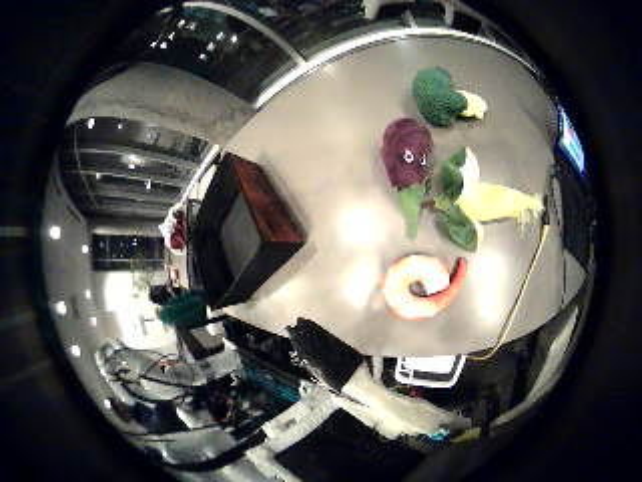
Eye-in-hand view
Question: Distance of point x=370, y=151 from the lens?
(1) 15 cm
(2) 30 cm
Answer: 2

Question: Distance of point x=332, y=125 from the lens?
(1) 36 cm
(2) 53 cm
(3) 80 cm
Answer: 1

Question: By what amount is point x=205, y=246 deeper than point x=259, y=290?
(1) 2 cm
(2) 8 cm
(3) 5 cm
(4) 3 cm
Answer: 2

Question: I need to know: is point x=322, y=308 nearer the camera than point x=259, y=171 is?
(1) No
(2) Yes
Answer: 2

